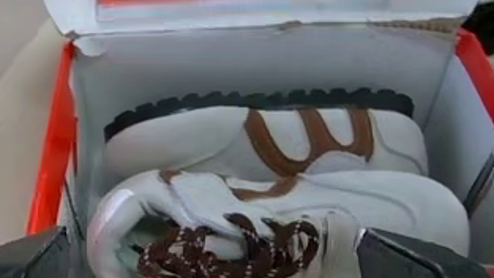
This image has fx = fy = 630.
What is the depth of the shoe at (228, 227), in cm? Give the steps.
Physical span: about 14.0 cm
Edges: (89, 227), (467, 227)
Span in pixels = 467 - 89 = 378 px
Distance from the camera = focal length * physical span / span in pixels = 630 * 14.0 / 378 = 23.3 cm
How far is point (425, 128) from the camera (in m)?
0.305
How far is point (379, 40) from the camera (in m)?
0.280
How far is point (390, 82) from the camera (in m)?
0.293
